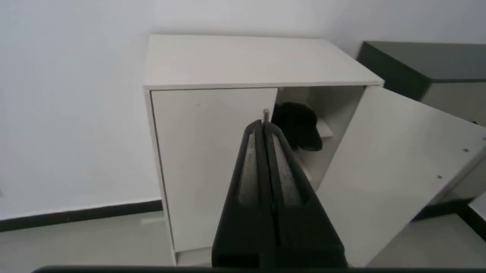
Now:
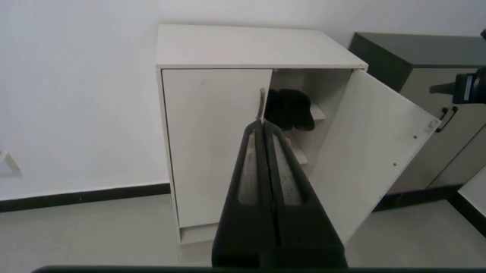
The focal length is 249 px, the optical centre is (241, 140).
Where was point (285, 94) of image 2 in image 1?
[289, 107]
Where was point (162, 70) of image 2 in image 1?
[152, 91]
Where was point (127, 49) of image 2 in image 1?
[115, 61]
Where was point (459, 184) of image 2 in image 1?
[471, 198]
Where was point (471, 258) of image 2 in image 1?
out of view
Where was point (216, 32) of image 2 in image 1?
[213, 43]
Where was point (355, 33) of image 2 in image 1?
[364, 42]
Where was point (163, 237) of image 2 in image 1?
[158, 260]
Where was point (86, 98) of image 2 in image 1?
[71, 113]
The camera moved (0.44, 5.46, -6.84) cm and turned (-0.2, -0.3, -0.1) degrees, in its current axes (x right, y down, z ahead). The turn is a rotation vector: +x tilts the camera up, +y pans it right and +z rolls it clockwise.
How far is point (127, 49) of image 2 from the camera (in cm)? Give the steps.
In image 1: (115, 61)
Lens distortion: small
With the camera's turn undone = (115, 61) rotated by (0.2, 0.3, 0.1) degrees = (117, 60)
Parallax in y = 60 - 49 = 11 px
Pixels from centre = 60 - 140 = -80 px
Depth = (focal length * move down - pixels from centre * move ahead) / parallax = (249 * 5.46 - (-80) * (-6.84)) / 11 = (1359.54 - 547.2) / 11 = 812.34 / 11 = 73.8 cm
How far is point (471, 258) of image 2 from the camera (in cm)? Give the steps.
In image 1: out of view, so can't triangulate
Depth by eye: about 114.8 cm
